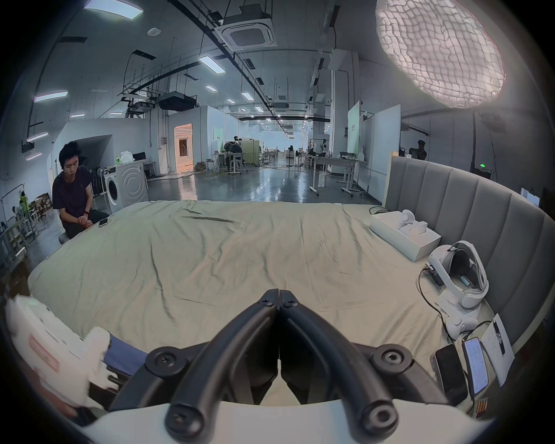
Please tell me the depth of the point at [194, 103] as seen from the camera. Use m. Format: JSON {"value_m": 5.49}
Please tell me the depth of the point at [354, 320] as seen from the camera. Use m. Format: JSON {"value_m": 0.29}
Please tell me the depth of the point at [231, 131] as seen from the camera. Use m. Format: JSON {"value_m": 6.66}
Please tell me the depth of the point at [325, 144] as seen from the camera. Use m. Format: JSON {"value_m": 6.25}
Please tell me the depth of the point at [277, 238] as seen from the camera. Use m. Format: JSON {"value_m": 0.60}
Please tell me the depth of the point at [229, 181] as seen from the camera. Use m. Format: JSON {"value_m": 4.45}
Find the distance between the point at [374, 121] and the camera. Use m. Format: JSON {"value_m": 2.69}
